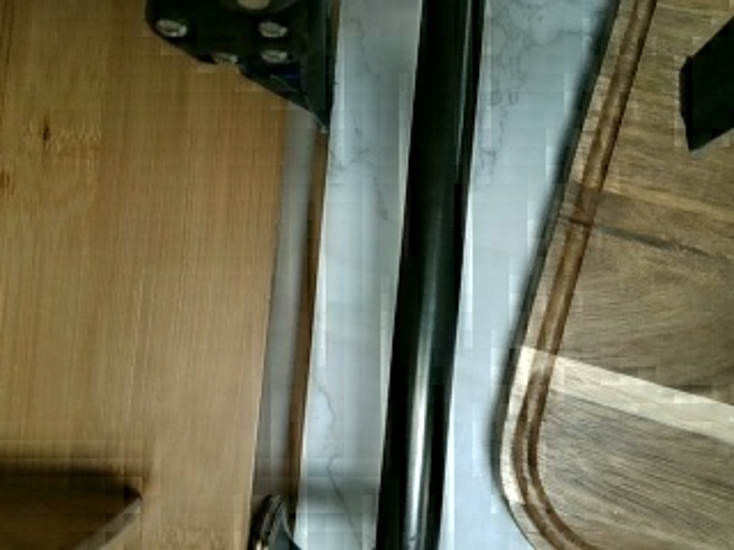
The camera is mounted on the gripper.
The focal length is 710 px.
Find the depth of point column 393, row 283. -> Point column 393, row 283 appears at a camera distance of 31.5 centimetres.
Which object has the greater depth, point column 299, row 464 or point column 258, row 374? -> Between point column 258, row 374 and point column 299, row 464, the one that lies farther from the camera is point column 299, row 464.
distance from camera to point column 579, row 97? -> The distance from the camera to point column 579, row 97 comes out to 31.4 centimetres.
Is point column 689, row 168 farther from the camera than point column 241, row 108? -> Yep.
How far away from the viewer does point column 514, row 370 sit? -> Seen from the camera, point column 514, row 370 lies at a depth of 29.8 centimetres.
